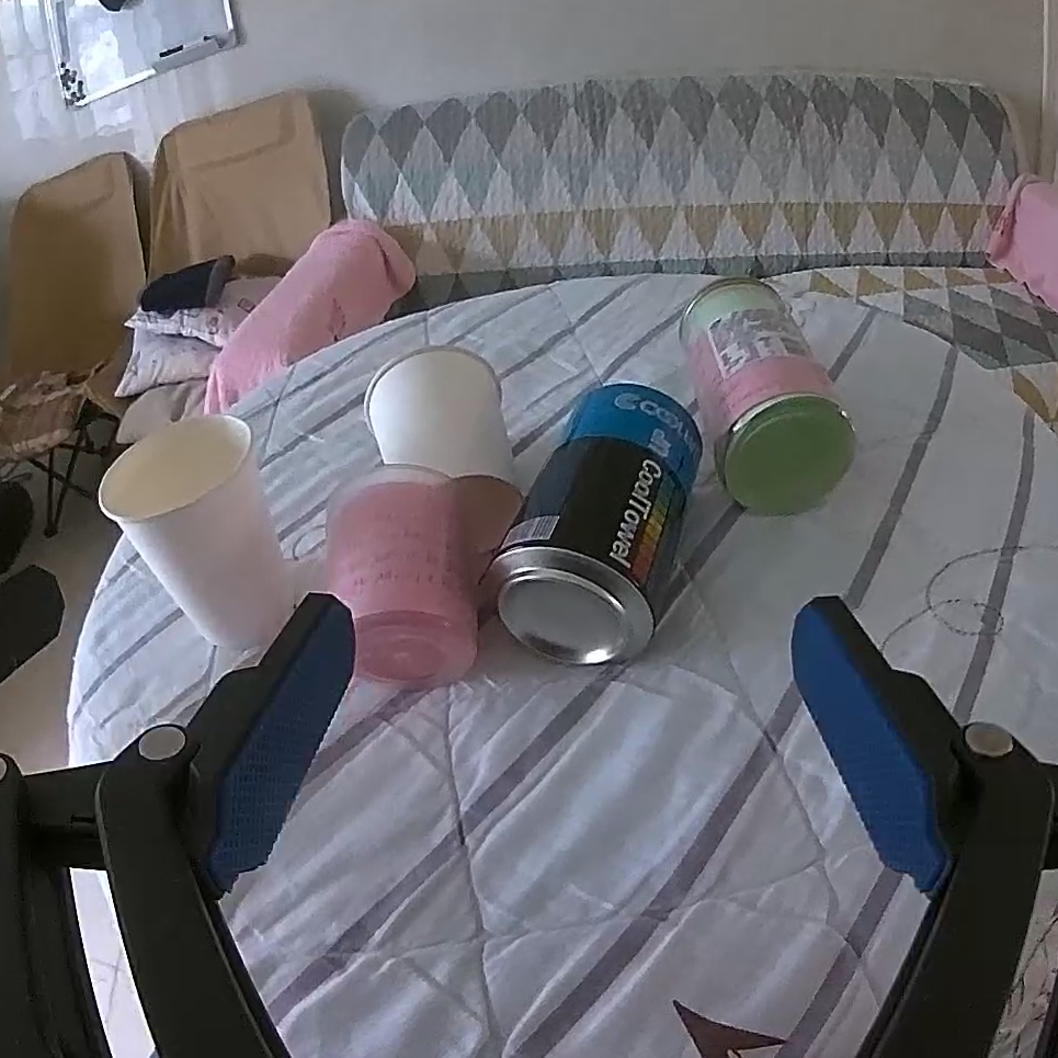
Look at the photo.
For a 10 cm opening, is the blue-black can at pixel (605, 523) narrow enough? Yes
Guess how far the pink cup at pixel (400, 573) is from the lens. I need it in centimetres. Somewhere near 22.8 cm.
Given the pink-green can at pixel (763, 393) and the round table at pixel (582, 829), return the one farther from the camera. The pink-green can is the farther one.
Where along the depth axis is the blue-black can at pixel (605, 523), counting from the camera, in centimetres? Around 23.3 cm.
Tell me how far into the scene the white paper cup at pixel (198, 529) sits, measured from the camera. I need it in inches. Its depth is about 8.9 in.
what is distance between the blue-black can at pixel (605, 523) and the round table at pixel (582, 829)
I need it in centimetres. My estimate is 10.5 cm.
